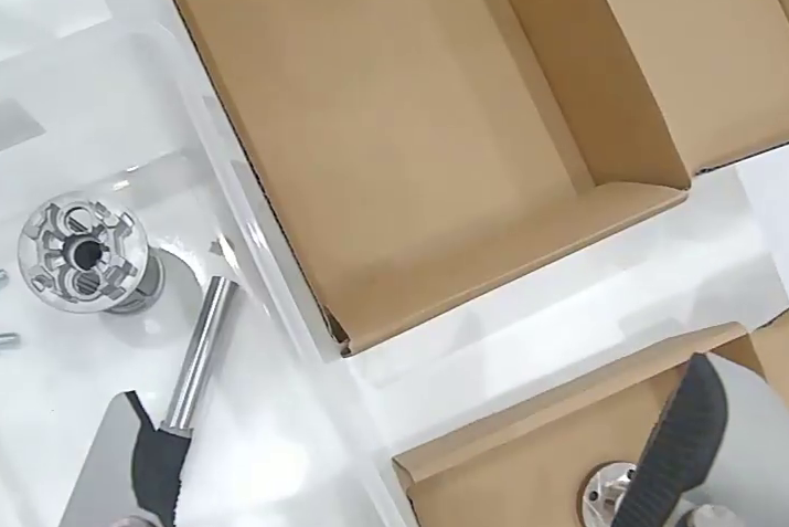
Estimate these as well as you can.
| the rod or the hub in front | The hub |
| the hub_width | 0.06 metres |
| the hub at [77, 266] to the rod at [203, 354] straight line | 0.08 metres |
